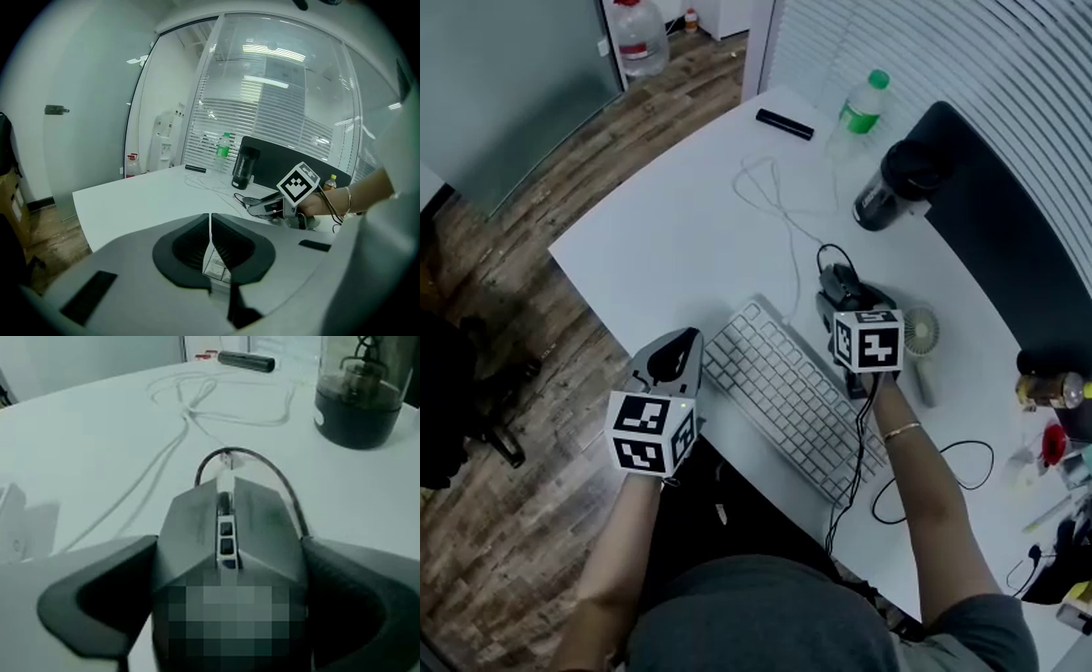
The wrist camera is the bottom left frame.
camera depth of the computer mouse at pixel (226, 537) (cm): 11.0
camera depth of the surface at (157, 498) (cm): 15.4
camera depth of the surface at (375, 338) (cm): 9.5
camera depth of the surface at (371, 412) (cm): 13.3
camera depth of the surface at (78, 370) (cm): 98.8
